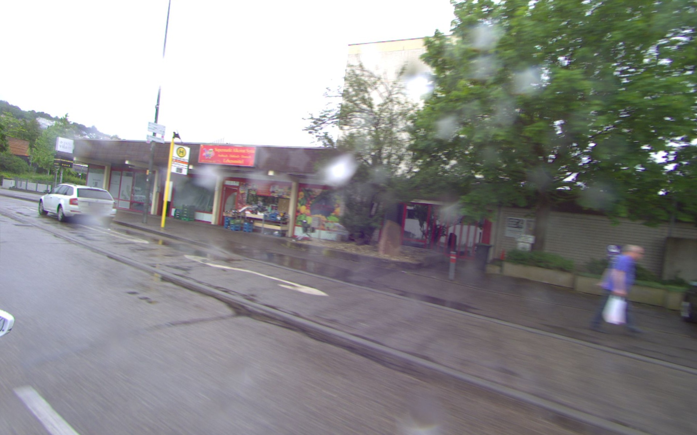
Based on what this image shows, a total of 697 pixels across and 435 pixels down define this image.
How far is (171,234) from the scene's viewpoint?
13575mm

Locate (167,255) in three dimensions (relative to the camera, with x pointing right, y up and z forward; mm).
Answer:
(-4860, -732, 9540)

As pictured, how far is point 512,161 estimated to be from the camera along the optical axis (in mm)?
11162

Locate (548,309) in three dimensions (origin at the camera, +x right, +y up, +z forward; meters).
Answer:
(4.76, -1.90, 8.58)

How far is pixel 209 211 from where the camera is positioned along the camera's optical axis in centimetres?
2083

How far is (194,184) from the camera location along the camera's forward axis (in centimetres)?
2144

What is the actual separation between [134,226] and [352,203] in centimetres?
915

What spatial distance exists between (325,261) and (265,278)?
365 cm

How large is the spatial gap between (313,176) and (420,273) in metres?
6.79

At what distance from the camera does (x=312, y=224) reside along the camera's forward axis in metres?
16.3

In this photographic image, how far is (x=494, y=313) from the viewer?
7578 millimetres

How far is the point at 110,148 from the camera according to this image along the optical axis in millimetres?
21113

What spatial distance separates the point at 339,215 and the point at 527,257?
8.12m

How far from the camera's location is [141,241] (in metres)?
11.6

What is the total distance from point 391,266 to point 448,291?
8.71 feet

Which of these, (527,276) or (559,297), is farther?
(527,276)

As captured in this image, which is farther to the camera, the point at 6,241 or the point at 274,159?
the point at 274,159

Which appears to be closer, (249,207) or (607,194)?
(607,194)

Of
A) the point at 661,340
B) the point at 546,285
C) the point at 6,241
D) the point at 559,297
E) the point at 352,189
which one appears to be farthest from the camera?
the point at 352,189

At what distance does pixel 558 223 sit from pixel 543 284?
6.66 metres

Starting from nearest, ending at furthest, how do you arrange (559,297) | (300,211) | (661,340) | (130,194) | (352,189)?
(661,340) < (559,297) < (352,189) < (300,211) < (130,194)

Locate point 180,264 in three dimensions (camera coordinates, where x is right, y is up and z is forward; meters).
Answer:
(-4.08, -0.87, 8.61)

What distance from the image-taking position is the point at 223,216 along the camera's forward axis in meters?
20.4
